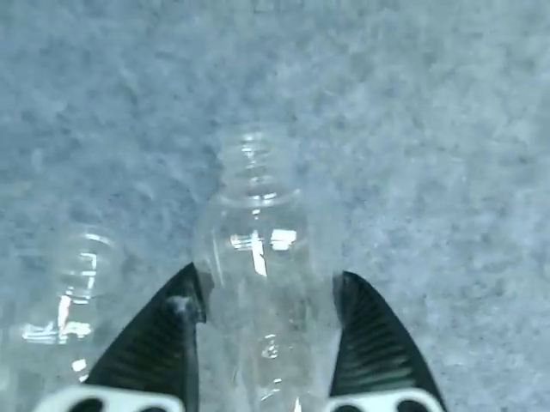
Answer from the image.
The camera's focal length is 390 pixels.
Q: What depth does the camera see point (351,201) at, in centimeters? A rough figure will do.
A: 13 cm
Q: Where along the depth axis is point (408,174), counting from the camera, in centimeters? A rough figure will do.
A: 12 cm
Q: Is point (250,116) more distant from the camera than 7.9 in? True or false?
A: False
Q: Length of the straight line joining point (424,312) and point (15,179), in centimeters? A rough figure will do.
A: 15 cm
